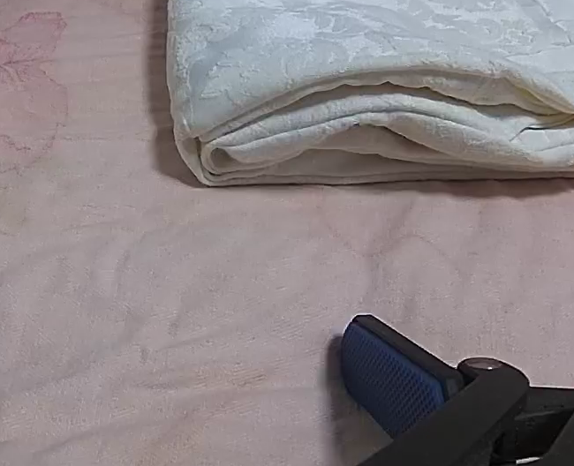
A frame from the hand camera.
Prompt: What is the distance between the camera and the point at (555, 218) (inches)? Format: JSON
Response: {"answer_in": 7.9}

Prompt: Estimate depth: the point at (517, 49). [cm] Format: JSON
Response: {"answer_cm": 22.2}

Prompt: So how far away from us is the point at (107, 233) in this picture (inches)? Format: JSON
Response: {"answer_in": 6.7}

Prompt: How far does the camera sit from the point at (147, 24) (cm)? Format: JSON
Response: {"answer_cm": 25.6}

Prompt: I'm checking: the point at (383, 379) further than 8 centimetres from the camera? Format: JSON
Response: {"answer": true}

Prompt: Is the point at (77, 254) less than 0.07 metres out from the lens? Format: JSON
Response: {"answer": false}

